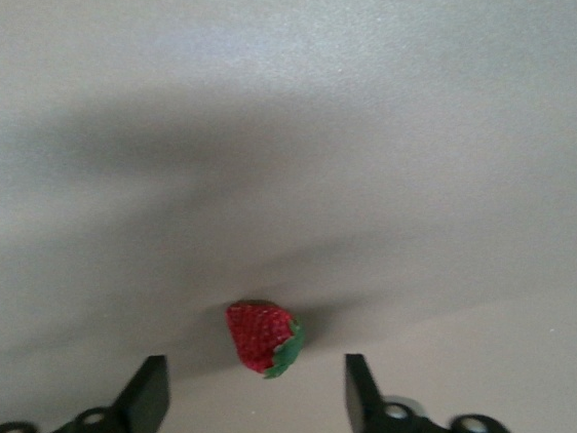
Please verify whether the lens is less than 40 centimeters from pixel (499, 143).

yes

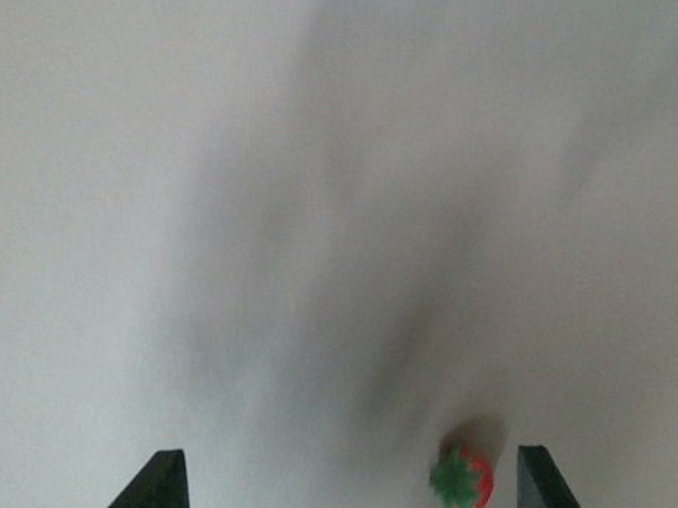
Please verify whether the lens is less than 56 centimeters from pixel (420, 445).

yes

